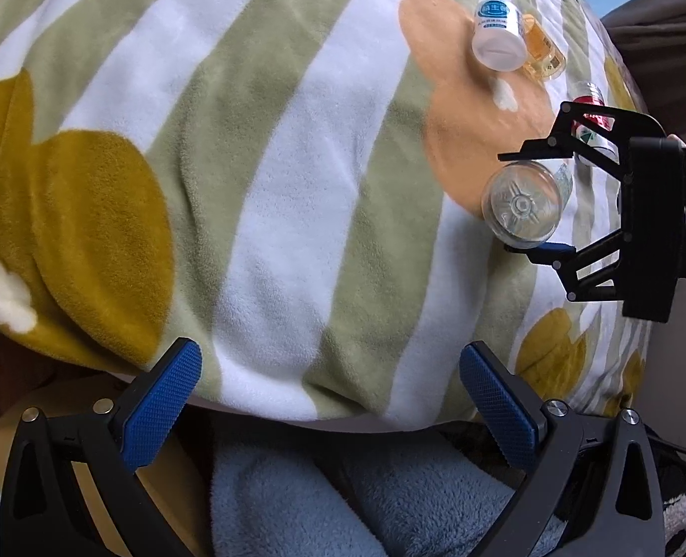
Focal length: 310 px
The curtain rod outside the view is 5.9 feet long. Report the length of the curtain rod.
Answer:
The curtain rod is 5.9 feet long.
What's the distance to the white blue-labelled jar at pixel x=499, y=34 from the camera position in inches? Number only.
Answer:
8.2
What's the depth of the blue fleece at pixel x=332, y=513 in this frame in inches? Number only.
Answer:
9.9
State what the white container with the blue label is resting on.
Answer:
It is resting on a striped blanket with a flower pattern.
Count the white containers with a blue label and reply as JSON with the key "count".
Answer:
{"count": 1}
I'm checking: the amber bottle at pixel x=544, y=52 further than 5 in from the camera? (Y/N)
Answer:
Y
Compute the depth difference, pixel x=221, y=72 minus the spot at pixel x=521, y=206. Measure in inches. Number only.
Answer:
-1.2
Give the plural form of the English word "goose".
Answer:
The plural of "goose" is "geese".
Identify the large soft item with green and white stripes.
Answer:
It is a blanket decorated with big flowers.
